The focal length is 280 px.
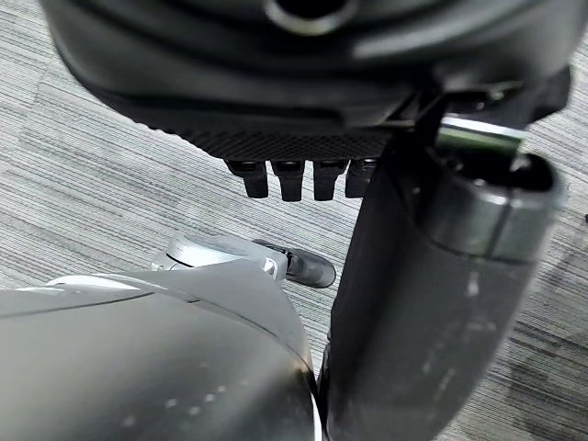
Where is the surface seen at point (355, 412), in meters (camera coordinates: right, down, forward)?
(0.012, 0.044, 0.067)

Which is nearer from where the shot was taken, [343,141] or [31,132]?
[343,141]

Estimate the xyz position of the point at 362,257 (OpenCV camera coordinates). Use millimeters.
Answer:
(12, 6, 61)

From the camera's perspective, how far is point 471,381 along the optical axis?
0.049 metres

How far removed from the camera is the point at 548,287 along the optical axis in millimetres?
584

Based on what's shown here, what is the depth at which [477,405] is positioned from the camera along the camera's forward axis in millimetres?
568

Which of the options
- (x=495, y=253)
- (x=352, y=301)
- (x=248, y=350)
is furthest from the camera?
(x=248, y=350)

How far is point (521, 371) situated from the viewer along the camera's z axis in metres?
0.573

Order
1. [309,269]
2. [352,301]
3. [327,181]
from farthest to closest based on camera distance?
[309,269] → [327,181] → [352,301]

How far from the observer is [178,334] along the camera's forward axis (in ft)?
0.263

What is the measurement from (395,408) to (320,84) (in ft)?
0.210

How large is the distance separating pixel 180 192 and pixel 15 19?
1.718 ft

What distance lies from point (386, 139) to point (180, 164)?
0.599m

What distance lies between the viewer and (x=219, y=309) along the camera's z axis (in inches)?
4.02

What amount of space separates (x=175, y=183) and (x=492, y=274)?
625mm

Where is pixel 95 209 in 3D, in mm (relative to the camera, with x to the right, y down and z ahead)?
(-433, -47, 572)

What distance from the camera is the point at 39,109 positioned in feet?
1.891

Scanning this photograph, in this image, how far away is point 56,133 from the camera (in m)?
0.577

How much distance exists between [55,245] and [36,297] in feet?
2.161

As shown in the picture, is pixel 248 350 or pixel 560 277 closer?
pixel 248 350

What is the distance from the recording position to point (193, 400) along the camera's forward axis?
6.5cm

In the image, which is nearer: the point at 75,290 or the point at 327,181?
the point at 75,290

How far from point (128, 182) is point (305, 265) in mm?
404
